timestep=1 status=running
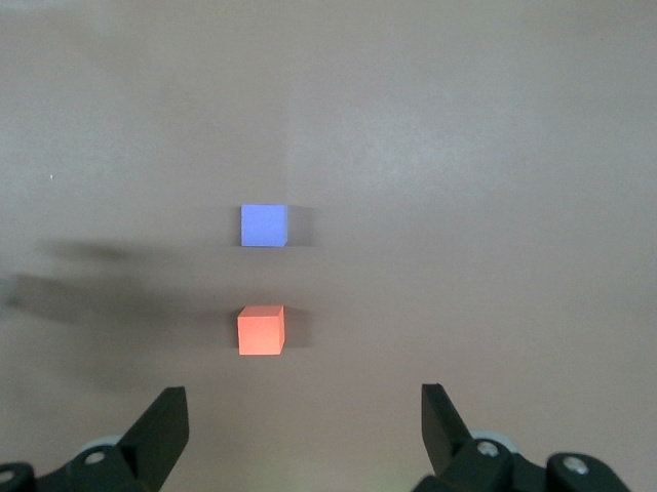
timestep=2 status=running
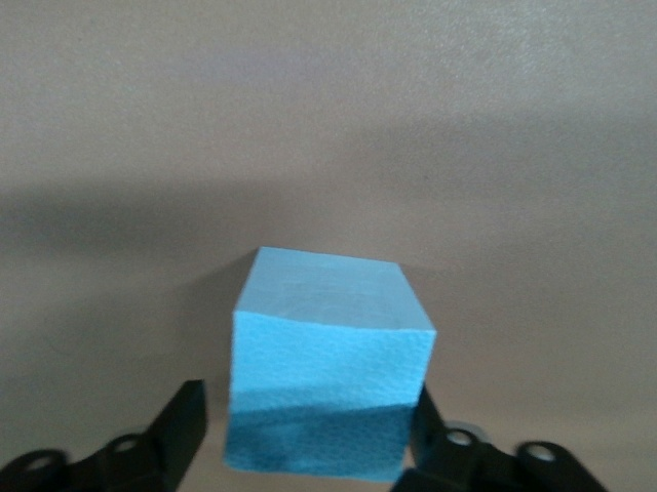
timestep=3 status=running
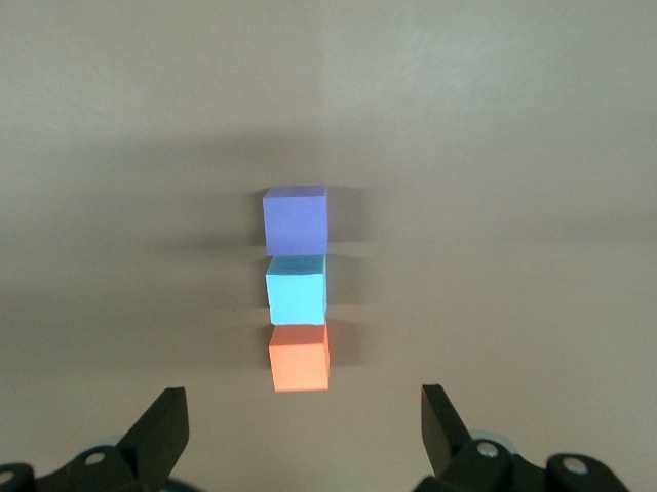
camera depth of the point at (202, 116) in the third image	411 mm
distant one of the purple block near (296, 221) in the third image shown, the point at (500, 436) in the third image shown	the point at (500, 436) in the third image shown
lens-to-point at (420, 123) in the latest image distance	407 mm
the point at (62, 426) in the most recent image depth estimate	567 mm
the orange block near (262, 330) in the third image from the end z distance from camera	594 mm
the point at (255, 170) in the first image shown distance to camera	617 mm
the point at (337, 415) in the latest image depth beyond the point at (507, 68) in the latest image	159 mm
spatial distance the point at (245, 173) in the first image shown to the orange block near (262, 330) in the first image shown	242 mm
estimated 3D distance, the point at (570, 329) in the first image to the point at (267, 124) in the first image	594 mm
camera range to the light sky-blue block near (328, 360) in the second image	122 mm
